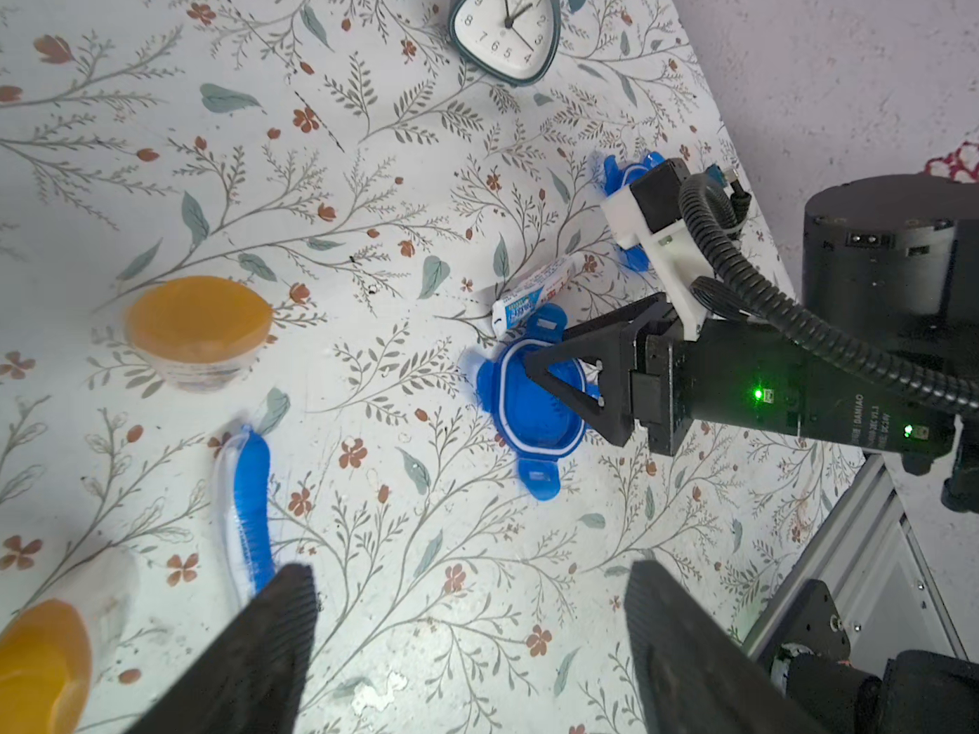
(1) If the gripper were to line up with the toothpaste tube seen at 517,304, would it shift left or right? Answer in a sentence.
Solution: To reach the toothpaste tube seen at 517,304, the hand has to go right.
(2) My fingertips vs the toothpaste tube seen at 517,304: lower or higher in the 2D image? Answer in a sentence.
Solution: The fingertips are lower in the 2D image.
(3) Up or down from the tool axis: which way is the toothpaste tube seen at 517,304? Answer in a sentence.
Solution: In the gripper's own frame, pointing straight at the toothpaste tube seen at 517,304 requires the gripper to move down.
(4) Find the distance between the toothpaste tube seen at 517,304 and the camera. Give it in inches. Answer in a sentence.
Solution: From the lens, the toothpaste tube seen at 517,304 is about 13.4 inches away.
